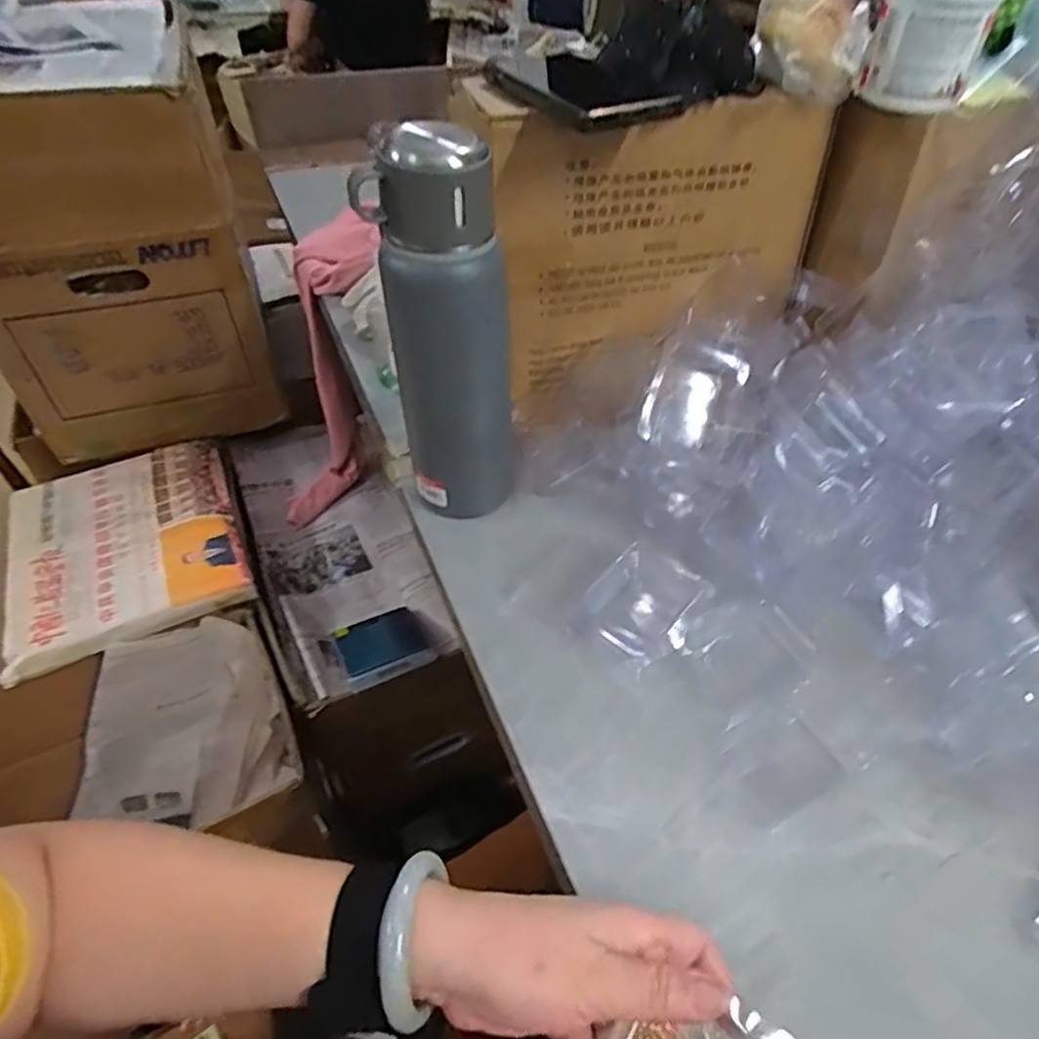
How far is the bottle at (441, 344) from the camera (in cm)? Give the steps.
Edges: (413, 120), (461, 519)
True span ≈ 28.6 cm
Span in pixels = sqrt((461 - 413)^2 + (519 - 120)^2) = 402 px
Focal length ≈ 680 px
Distance = focal length * true span / span in pixels = 680 * 28.6 / 402 = 48.4 cm
